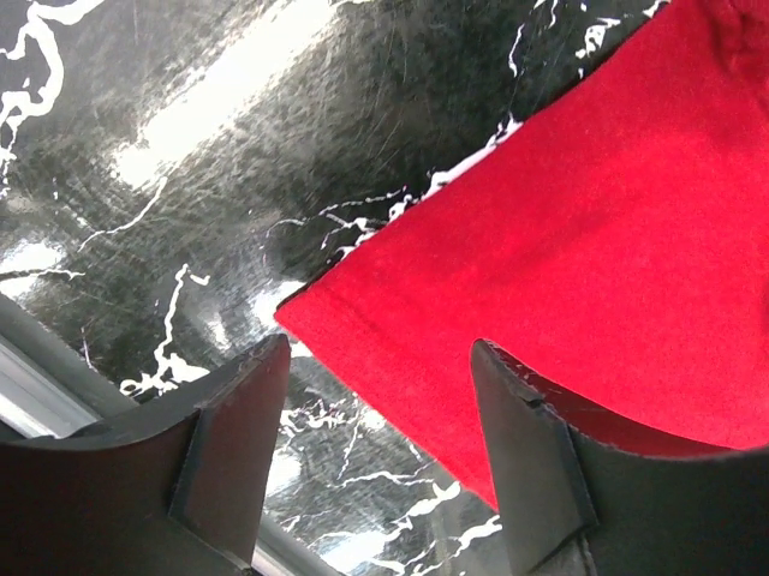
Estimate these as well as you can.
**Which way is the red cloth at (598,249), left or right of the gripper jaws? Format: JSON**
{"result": "right"}

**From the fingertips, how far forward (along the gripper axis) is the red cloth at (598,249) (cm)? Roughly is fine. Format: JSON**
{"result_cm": 4}

